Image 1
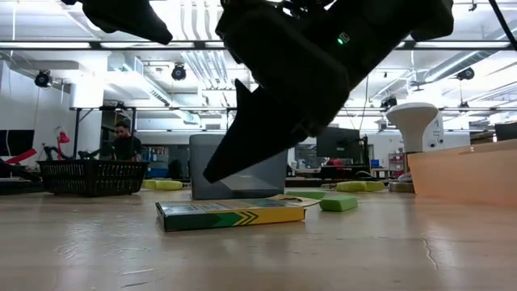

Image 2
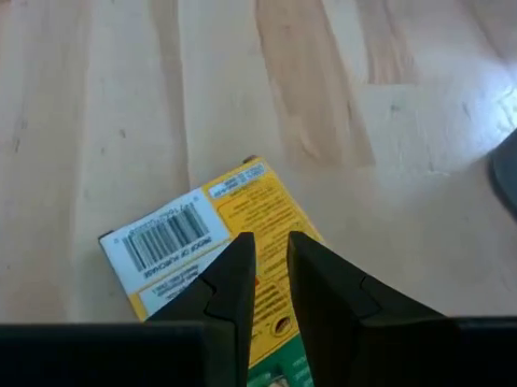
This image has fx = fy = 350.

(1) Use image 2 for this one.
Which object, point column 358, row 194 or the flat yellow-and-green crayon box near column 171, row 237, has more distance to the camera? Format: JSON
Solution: {"estimate": "point column 358, row 194"}
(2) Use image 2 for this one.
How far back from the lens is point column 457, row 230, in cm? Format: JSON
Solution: {"estimate_cm": 15.6}
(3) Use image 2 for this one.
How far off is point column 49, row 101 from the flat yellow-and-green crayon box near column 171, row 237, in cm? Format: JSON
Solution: {"estimate_cm": 9.1}
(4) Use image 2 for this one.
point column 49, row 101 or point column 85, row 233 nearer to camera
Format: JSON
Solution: {"estimate": "point column 85, row 233"}
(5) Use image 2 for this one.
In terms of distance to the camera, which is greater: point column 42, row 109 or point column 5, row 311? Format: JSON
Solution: {"estimate": "point column 42, row 109"}
